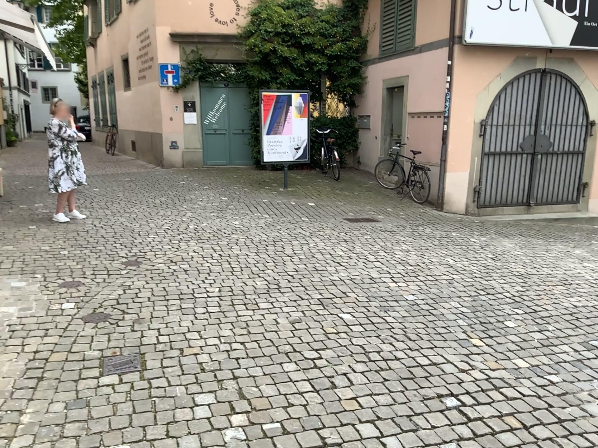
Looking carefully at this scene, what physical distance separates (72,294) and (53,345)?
972mm

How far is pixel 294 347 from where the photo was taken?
3.27 metres

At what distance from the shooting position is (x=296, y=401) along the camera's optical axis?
8.65ft

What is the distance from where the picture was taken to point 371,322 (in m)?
3.79

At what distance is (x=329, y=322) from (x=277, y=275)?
1.20 metres

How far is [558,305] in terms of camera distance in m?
4.43

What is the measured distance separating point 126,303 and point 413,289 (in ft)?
8.37

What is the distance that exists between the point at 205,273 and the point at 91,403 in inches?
90.8

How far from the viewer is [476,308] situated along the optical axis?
4258 millimetres

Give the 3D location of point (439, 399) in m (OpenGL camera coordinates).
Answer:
(0.80, -0.97, -2.74)

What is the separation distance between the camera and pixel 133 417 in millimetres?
2422

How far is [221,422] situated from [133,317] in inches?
60.0

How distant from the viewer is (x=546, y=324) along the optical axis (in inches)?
157

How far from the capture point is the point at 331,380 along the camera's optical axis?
2875 millimetres

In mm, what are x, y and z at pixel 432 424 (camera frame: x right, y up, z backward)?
(694, -1009, -2496)

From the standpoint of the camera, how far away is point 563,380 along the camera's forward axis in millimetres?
3078

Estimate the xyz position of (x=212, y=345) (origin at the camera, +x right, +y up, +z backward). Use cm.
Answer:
(-53, -79, -324)
